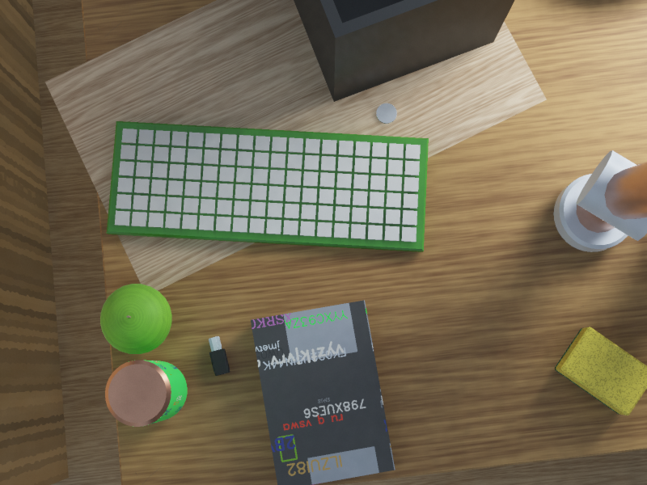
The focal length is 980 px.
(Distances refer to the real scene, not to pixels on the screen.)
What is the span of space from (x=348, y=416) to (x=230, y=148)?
0.328 metres

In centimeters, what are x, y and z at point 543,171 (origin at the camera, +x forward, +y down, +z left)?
(112.5, -8.1, -25.2)

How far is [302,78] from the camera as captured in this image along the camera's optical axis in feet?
3.740

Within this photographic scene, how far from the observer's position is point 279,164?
1.109 m

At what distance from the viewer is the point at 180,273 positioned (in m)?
1.111

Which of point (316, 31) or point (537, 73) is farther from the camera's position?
point (537, 73)

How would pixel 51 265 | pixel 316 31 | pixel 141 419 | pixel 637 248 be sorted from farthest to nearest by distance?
pixel 51 265 > pixel 637 248 > pixel 316 31 > pixel 141 419

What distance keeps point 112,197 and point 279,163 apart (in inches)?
7.61

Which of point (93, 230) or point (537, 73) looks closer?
point (537, 73)

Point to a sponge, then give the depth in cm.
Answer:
[604, 371], 106.1 cm

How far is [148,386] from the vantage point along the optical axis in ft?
3.195

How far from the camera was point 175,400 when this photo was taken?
3.310 ft

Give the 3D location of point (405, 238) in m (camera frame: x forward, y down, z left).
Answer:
(1.098, -0.005, -0.092)

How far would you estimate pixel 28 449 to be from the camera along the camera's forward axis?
4.998ft

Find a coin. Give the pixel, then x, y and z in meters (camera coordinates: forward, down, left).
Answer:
(386,113), at (1.132, -0.149, -0.072)

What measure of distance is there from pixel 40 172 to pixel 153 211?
737mm

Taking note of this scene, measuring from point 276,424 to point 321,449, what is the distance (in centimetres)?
5.6

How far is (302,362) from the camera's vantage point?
3.490 ft

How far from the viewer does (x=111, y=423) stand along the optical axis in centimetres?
174.2
